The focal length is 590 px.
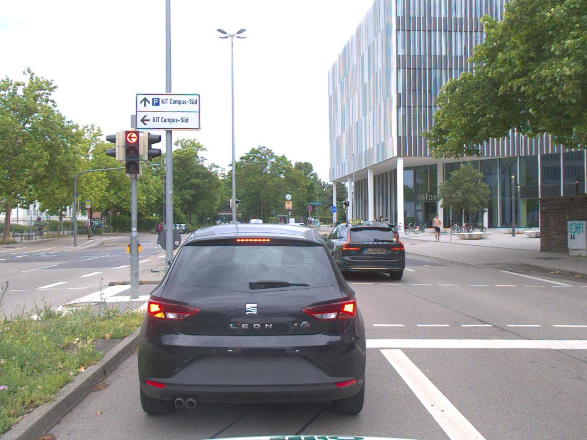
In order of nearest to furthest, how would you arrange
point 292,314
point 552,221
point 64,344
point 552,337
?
point 292,314 → point 64,344 → point 552,337 → point 552,221

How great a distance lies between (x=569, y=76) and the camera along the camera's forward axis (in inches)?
622

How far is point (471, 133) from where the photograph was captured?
22.0 meters

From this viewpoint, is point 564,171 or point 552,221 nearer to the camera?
point 552,221

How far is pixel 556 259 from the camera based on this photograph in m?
22.3

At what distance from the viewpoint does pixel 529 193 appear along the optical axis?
6732 cm

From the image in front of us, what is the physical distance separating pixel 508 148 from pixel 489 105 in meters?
50.2

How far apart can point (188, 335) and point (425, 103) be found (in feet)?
216

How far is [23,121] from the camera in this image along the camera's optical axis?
4427cm

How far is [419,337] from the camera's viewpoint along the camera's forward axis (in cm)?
768

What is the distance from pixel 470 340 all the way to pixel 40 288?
11.2 m

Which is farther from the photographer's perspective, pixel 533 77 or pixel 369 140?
pixel 369 140

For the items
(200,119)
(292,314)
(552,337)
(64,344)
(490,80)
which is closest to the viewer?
(292,314)

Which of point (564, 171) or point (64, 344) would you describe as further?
point (564, 171)

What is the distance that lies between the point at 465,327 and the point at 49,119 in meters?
40.3

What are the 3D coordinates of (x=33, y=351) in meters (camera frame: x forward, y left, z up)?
(5.88, 2.59, -1.25)

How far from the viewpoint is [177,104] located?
15.9 metres

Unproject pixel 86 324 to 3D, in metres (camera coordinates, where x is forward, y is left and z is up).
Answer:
(7.48, 2.62, -1.27)

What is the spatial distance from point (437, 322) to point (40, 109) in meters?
42.0

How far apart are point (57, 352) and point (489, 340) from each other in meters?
5.11

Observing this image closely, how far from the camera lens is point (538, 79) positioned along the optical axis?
17.6m

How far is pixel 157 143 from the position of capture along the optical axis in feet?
38.4

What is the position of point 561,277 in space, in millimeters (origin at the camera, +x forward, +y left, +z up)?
(17086, -7670, -1563)
